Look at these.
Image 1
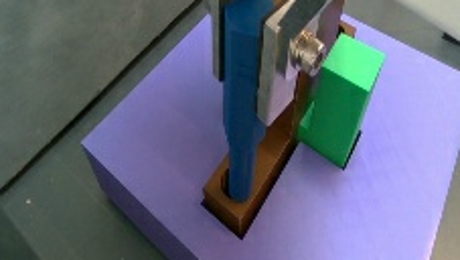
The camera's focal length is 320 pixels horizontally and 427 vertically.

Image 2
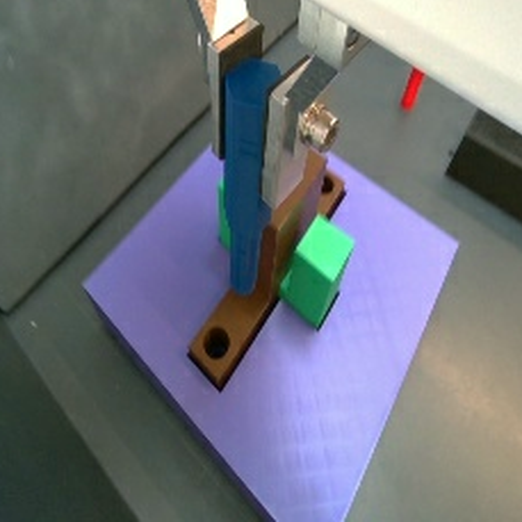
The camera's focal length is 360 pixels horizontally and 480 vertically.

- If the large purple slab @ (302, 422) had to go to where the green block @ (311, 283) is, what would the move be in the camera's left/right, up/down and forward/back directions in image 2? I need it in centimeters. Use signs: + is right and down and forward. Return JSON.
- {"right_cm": 0.7, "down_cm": -7.1, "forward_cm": 0.4}
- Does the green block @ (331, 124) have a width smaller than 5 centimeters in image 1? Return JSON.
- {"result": true}
